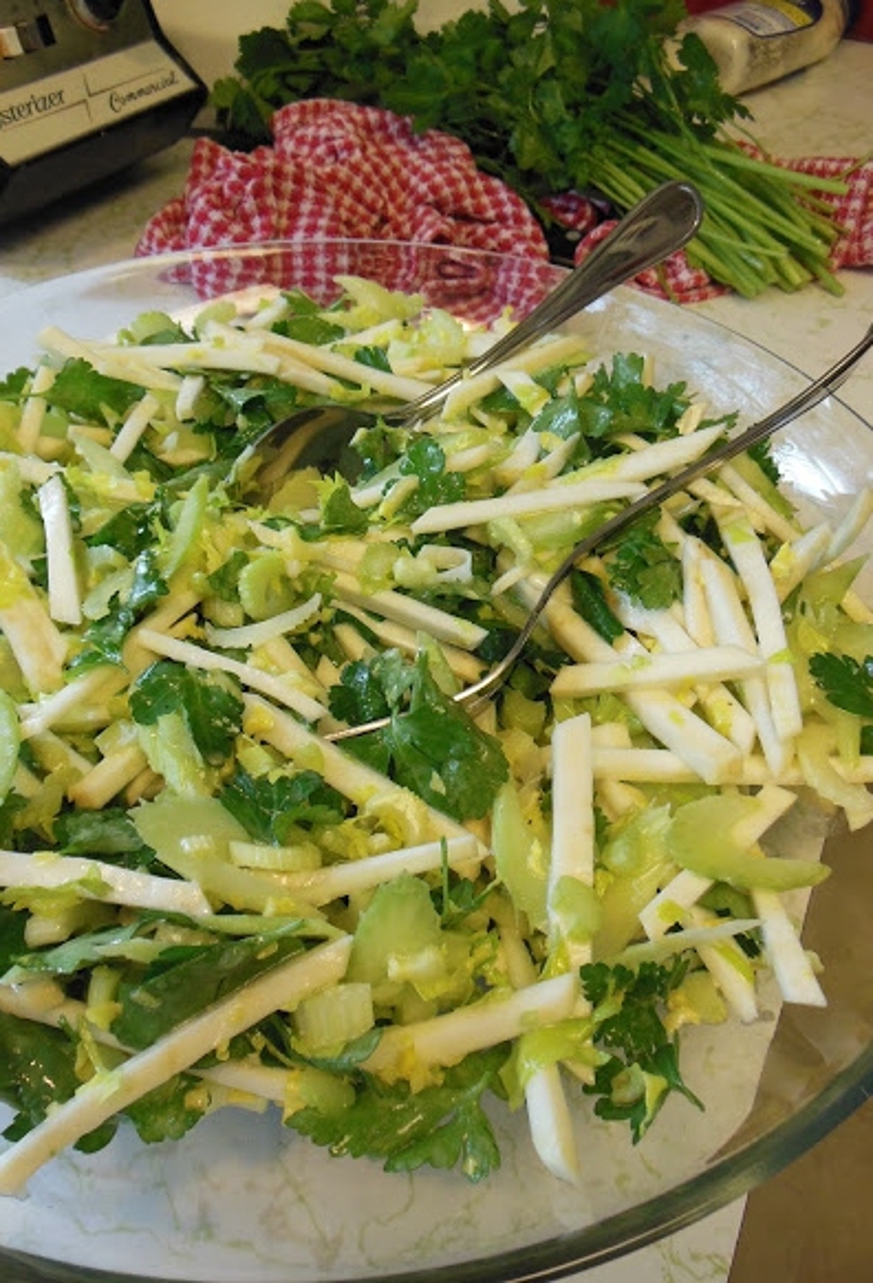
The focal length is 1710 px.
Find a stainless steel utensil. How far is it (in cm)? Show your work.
Location: (552, 311)
Endpoints: (248, 488), (702, 206)
Size in pixels = √((702 - 248)² + (488 - 206)²) = 534 px
Real size ≈ 17.0 cm
Distance = focal length × real size / size in pixels = 1710 × 17.0 / 534 = 54.4 cm
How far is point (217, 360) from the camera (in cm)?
54.0
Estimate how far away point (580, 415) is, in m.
0.513
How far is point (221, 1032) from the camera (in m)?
0.387
